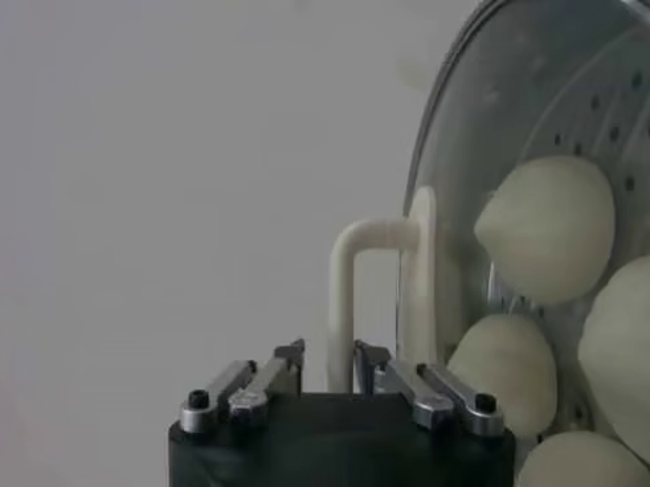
Subtracting the depth of the white lid handle at (344, 298) from that of point (31, 331) gives 12.1 in.
Subtracting the depth of point (166, 377) from that of point (180, 60) gives 4.2 in.
The real-world distance between point (318, 159) and the white lid handle at (344, 298) is approximately 15.8 in.
